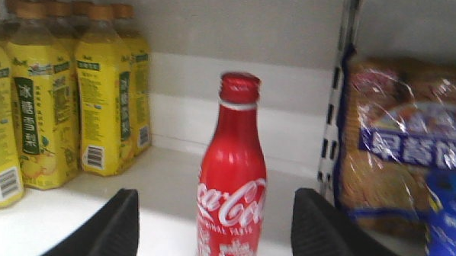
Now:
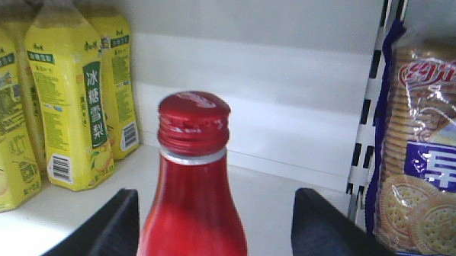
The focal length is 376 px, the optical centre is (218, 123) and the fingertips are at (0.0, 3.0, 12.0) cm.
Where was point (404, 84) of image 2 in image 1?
[356, 87]
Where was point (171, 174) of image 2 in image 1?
[227, 116]
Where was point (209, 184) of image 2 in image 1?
[248, 123]
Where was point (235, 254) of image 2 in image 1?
[261, 167]
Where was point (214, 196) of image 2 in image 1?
[250, 131]
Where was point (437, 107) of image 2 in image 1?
[378, 102]
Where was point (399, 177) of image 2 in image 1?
[355, 154]
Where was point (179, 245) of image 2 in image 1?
[231, 158]
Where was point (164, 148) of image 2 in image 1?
[224, 99]
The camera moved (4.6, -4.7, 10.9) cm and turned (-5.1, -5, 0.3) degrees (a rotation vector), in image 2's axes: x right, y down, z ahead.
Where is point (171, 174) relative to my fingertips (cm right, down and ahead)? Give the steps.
Same point in image 1: (227, 116)
Lens distortion: small
Without the rotation = (227, 116) rotated by (5.1, 5, -0.3) degrees = (260, 82)
Disparity in y = 82 - 174 = -92 px
Pixels from centre = 82 - 123 = -41 px
Depth = (focal length * move down - pixels from centre * move ahead) / disparity = (376 * (-4.7) - (-41) * 10.9) / (-92) = (-1767.2 - (-446.9)) / (-92) = -1320.3 / (-92) = 14.4 cm
Right of the camera = (x - centre x) * depth / focal length = (171 - 218) * 14.4 / 376 = -1.8 cm
Down from the camera = (y - centre y) * depth / focal length = (174 - 123) * 14.4 / 376 = 2.0 cm
From the fingertips = (right, down, depth) - fingertips = (-1.8, 2.0, 14.4) - (0.0, 3.0, 12.0) = (-1.8, -1.0, 2.4) cm
Is that point where the fingertips would close? no
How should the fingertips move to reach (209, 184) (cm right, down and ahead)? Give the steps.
Same point in image 1: (248, 123)
Lens distortion: small
Without the rotation = (248, 123) rotated by (5.1, 5, -0.3) degrees = (281, 89)
Disparity in y = 89 - 184 = -95 px
Pixels from centre = 89 - 123 = -34 px
Depth = (focal length * move down - pixels from centre * move ahead) / disparity = (376 * (-4.7) - (-34) * 10.9) / (-95) = (-1767.2 - (-370.6)) / (-95) = -1396.6 / (-95) = 14.7 cm
Right of the camera = (x - centre x) * depth / focal length = (209 - 218) * 14.7 / 376 = -0.4 cm
Down from the camera = (y - centre y) * depth / focal length = (184 - 123) * 14.7 / 376 = 2.4 cm
From the fingertips = (right, down, depth) - fingertips = (-0.4, 2.4, 14.7) - (0.0, 3.0, 12.0) = (-0.4, -0.6, 2.7) cm
Is that point where the fingertips would close? no
